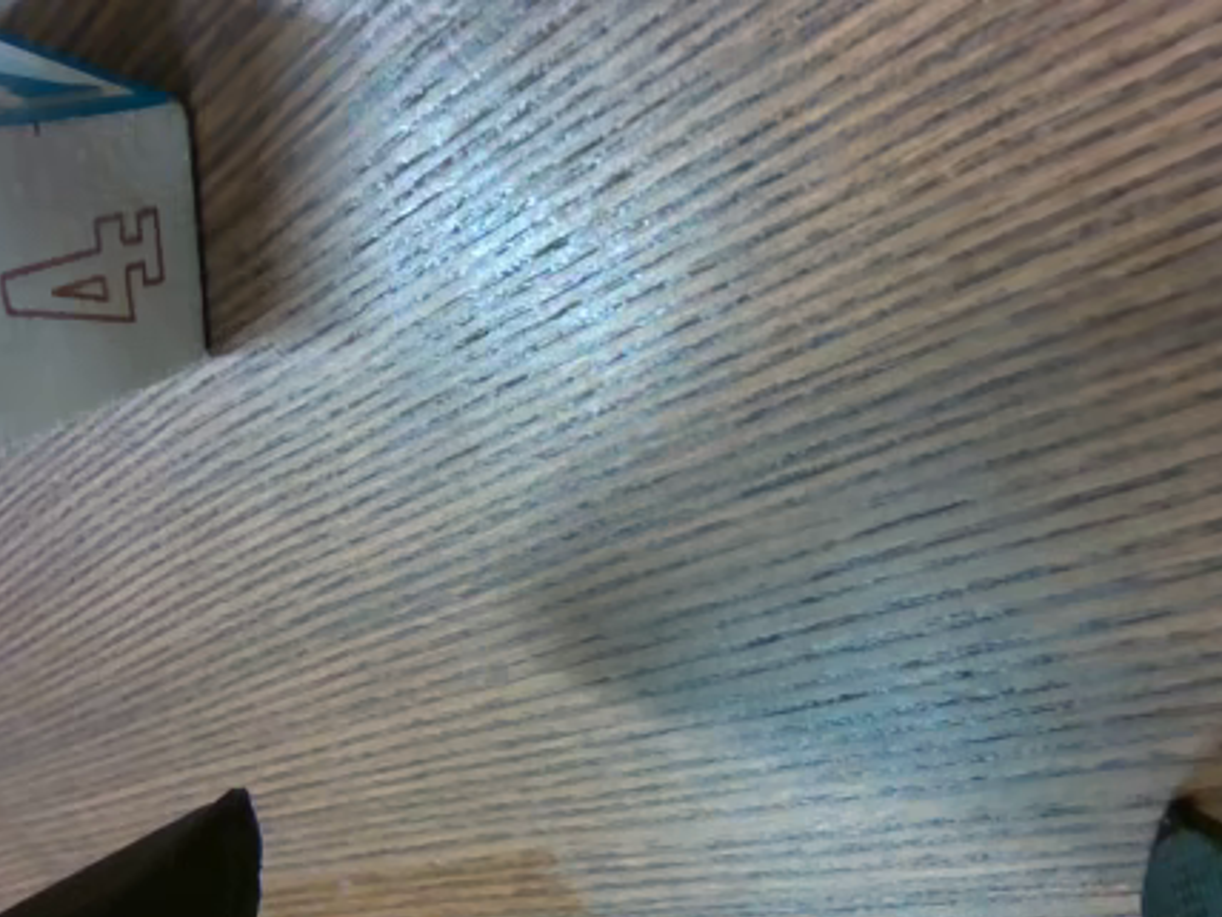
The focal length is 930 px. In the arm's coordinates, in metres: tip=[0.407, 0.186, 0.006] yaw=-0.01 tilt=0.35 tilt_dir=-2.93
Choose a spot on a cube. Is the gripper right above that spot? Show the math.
Cube: pixel (1, 238)
Where the gripper would land: (754, 739)
Offset right in the picture ≈ -0.065 m
Offset up in the picture ≈ 0.058 m
Picture right, in the arm's axes = (cos(yaw), sin(yaw)) = (cos(-0.01), sin(-0.01)) = (1.000, -0.010)
Picture up, in the arm's axes = (-sin(yaw), cos(yaw)) = (0.010, 1.000)
Move = offset right · picture right + offset up · picture up = -0.065 · (1.000, -0.010) + 0.058 · (0.010, 1.000) = (-0.064, 0.059) m
New position = tip + move = (0.407, 0.186) + (-0.064, 0.059) = (0.343, 0.245) m
Distance to move = √((-0.064)² + 0.059²) = 0.087 m
Lined up (within 0.02 m)? 0.087 ≥ 0.02, so no
